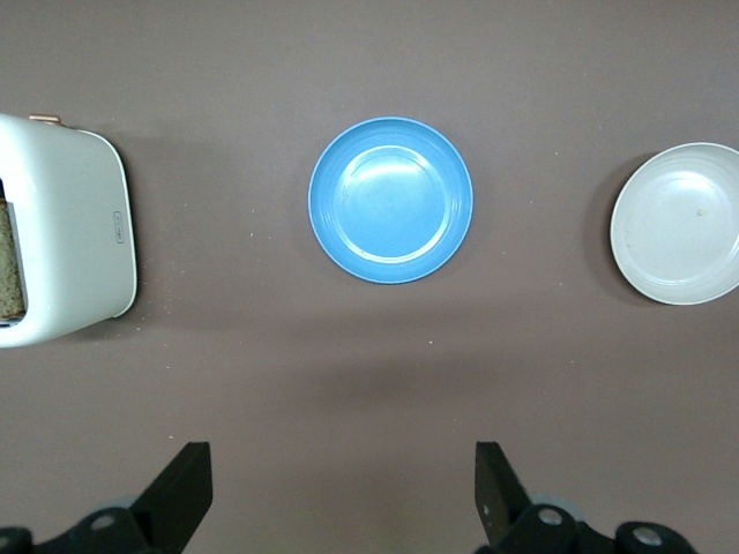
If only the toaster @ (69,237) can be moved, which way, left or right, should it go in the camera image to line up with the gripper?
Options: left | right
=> right
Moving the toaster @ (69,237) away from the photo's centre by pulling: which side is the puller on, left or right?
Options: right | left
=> left
